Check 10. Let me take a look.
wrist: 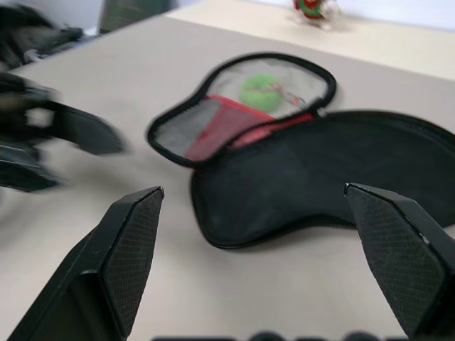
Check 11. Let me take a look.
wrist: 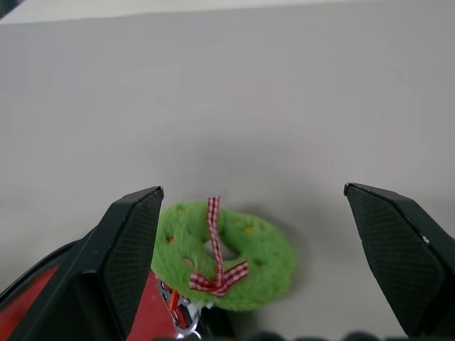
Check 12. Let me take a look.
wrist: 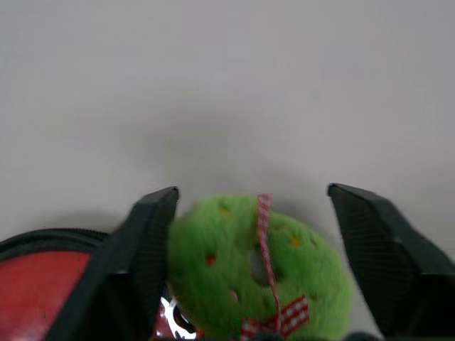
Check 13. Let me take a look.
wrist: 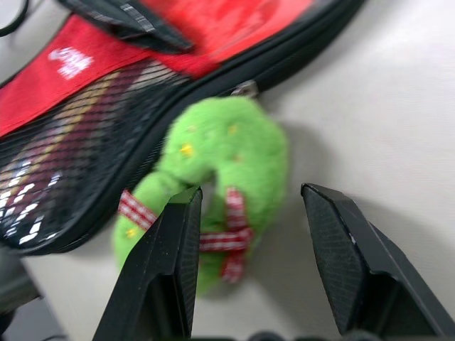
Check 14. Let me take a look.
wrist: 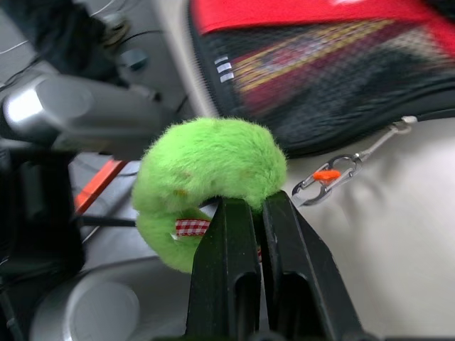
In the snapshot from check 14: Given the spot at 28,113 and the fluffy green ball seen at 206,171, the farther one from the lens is the spot at 28,113.
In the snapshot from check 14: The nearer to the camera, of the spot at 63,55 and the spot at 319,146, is the spot at 319,146.
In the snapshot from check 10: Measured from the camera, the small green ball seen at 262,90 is 40.8 centimetres away.
